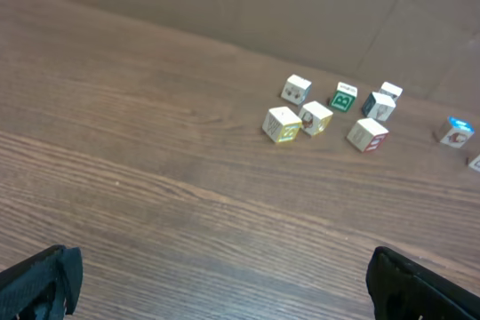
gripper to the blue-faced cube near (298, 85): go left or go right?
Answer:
right
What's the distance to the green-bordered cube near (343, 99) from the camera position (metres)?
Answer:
0.430 metres
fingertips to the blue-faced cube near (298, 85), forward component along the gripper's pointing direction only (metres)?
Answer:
0.345 metres
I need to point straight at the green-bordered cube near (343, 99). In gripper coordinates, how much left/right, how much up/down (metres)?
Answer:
right 0.194 metres; down 0.034 metres
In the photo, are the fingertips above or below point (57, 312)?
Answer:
above
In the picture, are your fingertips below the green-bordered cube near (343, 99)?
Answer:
yes
